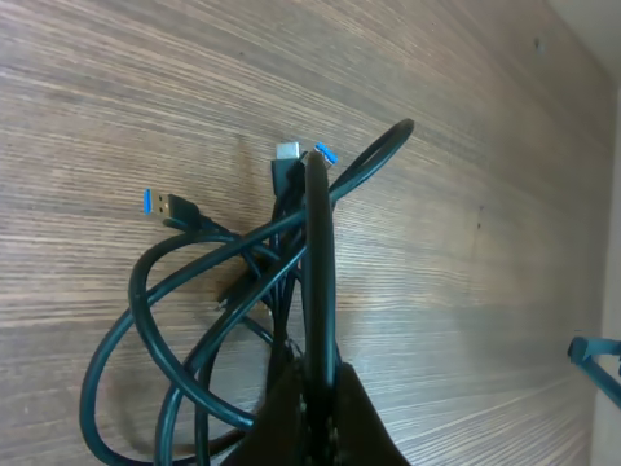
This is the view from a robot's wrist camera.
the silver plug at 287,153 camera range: 10.6 inches
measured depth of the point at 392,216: 13.7 inches
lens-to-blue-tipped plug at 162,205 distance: 8.8 inches
